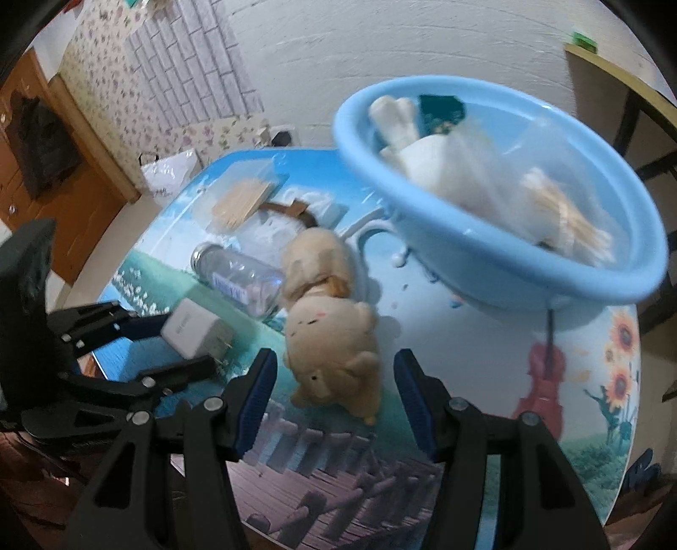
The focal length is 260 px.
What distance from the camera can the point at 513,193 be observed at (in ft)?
0.374

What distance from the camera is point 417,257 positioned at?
0.187 m

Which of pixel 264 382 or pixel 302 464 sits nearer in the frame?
pixel 264 382

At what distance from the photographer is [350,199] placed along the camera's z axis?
234 mm

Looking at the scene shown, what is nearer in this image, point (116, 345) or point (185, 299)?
point (185, 299)

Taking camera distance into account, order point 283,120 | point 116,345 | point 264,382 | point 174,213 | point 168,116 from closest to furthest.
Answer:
point 264,382, point 116,345, point 174,213, point 283,120, point 168,116

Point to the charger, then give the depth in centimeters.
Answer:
(190,328), 15.6 centimeters

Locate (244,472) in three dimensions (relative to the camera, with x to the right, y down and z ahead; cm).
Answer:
(-5.7, 11.7, 12.4)

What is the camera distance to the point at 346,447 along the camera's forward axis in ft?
0.417

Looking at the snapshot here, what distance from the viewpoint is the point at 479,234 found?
7.4 cm

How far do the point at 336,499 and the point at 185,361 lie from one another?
0.399 ft

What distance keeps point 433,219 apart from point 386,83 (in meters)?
0.175

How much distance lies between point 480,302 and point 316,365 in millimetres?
121

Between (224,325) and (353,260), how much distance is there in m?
0.101

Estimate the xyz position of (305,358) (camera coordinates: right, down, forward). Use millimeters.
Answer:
(-14, 33, 112)

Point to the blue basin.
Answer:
(486, 275)

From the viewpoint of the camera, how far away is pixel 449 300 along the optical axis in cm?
16.4

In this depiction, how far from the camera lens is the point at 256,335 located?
175mm

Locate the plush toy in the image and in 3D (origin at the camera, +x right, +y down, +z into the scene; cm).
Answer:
(330,334), at (-0.3, 2.2, 11.5)

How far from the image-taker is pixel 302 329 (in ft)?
0.389
